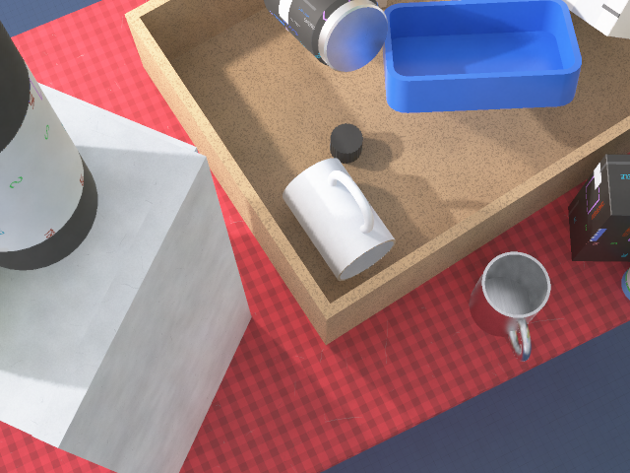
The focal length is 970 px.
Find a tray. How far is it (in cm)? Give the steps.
Location: (479, 49)
Edge pixels: (383, 58), (579, 50)
Size in the image = sqrt((579 - 383)^2 + (58 - 50)^2) = 196 px
True size: about 19.9 cm
Depth = focal length * true size / size in the image = 970 * 19.9 / 196 = 98.5 cm
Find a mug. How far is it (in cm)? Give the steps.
Location: (338, 219)
Edge pixels: (305, 169), (370, 266)
Size in the image = sqrt((370 - 305)^2 + (266 - 169)^2) = 117 px
True size: about 13.3 cm
Depth = focal length * true size / size in the image = 970 * 13.3 / 117 = 110.3 cm
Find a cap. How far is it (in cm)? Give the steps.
Location: (346, 143)
Edge pixels: (346, 124), (346, 163)
Size in the image = 163 - 124 = 39 px
True size: about 4.3 cm
Depth = focal length * true size / size in the image = 970 * 4.3 / 39 = 106.9 cm
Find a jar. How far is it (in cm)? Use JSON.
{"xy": [335, 29], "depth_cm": 96.7}
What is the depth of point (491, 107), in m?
1.01
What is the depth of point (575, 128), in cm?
113.1
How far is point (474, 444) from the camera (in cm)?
189.2
